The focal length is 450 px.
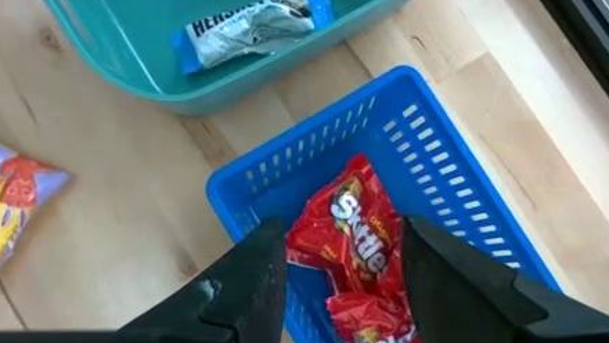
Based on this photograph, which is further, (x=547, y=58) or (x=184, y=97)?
(x=547, y=58)

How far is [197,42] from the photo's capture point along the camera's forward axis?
0.240 m

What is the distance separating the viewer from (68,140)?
9.61 inches

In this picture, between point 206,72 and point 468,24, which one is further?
point 468,24

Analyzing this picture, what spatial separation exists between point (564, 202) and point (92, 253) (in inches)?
10.68

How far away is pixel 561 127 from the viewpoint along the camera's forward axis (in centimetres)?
27.7

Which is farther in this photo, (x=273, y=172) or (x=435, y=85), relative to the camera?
(x=435, y=85)

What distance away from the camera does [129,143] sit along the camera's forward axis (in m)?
0.247

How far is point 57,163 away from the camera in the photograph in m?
0.242

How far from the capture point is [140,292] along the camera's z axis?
0.236 m

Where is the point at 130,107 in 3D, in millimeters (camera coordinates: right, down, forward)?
(-96, -36, 250)

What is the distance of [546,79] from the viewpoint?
0.281 meters

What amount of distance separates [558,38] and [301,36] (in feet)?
0.562

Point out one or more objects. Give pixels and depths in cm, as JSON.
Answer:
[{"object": "blue basket", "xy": [480, 195], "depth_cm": 21.2}, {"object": "teal bin", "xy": [108, 28], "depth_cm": 24.9}]

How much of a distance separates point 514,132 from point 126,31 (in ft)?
0.773

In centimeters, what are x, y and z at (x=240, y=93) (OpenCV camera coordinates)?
(-3.2, -3.9, 22.5)

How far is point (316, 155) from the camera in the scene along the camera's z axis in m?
0.248

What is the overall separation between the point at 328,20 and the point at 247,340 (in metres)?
0.215
